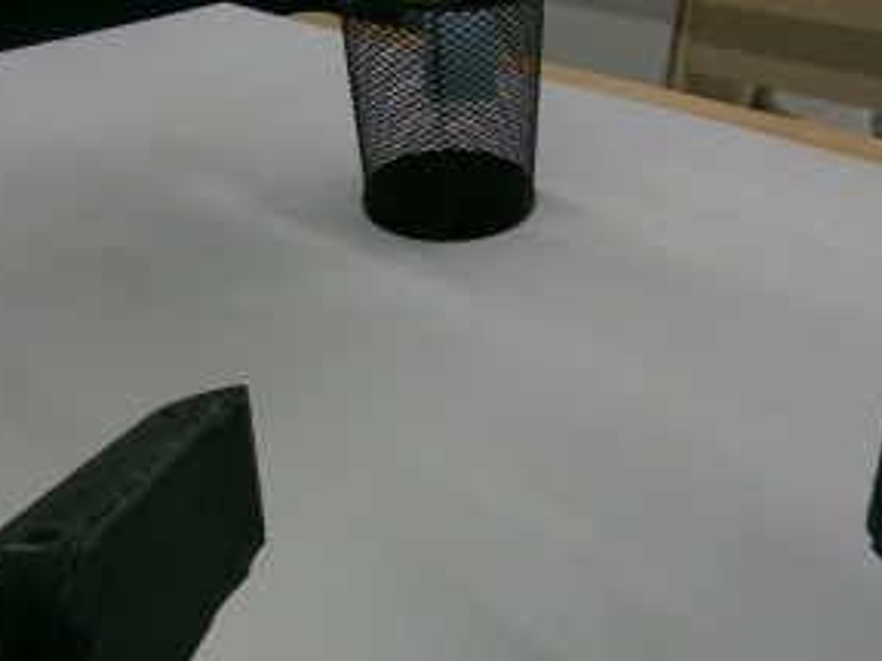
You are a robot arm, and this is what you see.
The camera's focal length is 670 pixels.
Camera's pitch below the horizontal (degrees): 38 degrees
